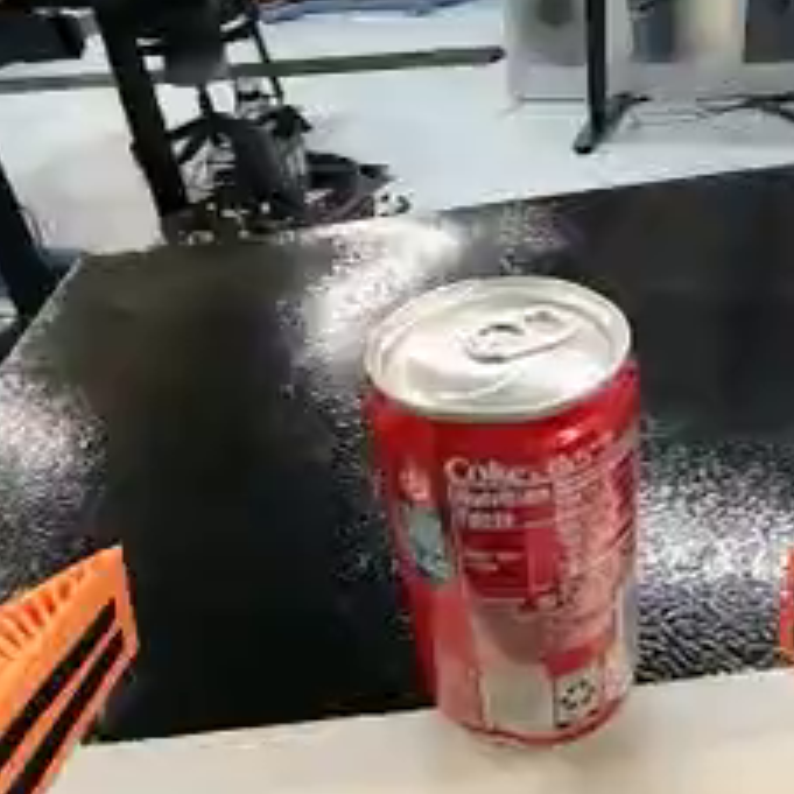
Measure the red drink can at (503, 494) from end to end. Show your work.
True span ~ 11.2 cm
Endpoints: (503, 278), (503, 739)
Apparent span = 739 - 278 = 461 px
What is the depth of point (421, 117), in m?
3.387
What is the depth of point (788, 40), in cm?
284.8
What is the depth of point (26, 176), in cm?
344.1
